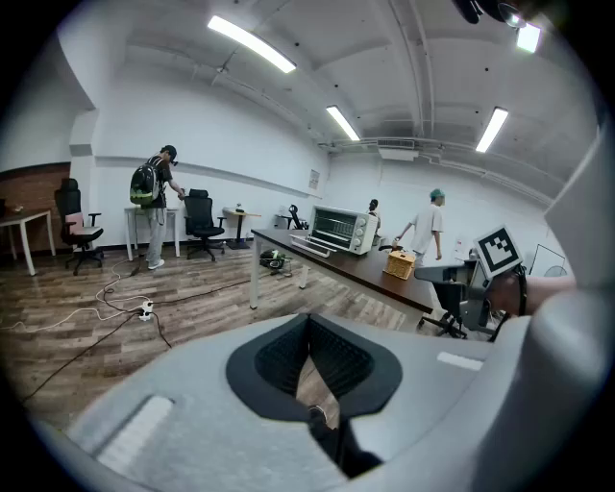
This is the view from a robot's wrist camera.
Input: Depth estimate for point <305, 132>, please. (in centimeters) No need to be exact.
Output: 347 cm or so.
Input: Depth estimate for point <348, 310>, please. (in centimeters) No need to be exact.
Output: 155 cm or so.
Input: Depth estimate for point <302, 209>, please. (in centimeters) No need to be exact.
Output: 442 cm or so.
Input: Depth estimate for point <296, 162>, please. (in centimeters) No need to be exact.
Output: 362 cm or so.
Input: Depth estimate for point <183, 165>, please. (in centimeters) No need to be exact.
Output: 182 cm or so.
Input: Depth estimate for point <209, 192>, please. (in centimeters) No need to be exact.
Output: 232 cm or so.
